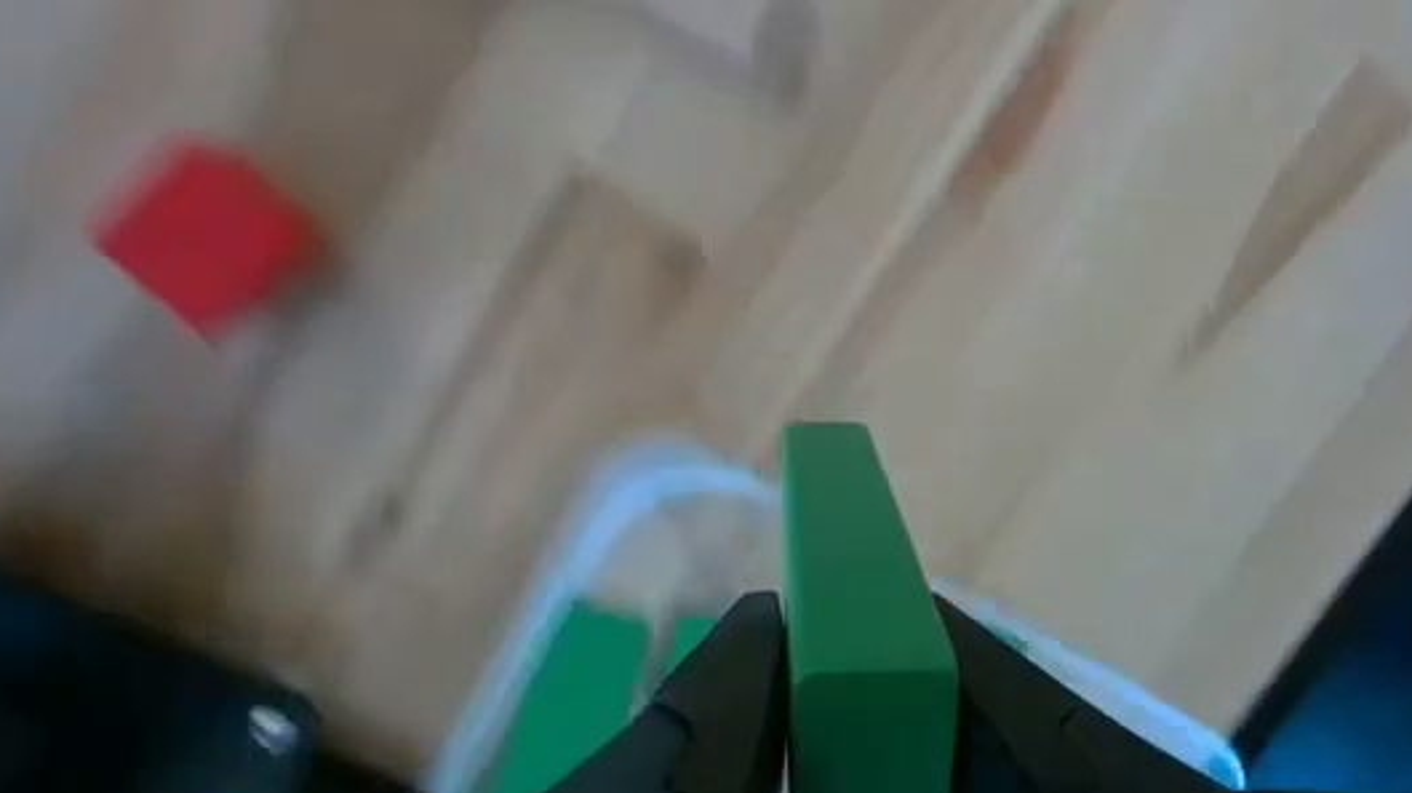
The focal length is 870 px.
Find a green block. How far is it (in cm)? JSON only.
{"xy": [871, 644], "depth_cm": 7.9}
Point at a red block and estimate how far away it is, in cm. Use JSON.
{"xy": [206, 230], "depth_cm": 18.6}
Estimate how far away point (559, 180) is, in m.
0.226
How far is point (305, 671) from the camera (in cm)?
24.6
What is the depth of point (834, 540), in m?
0.104
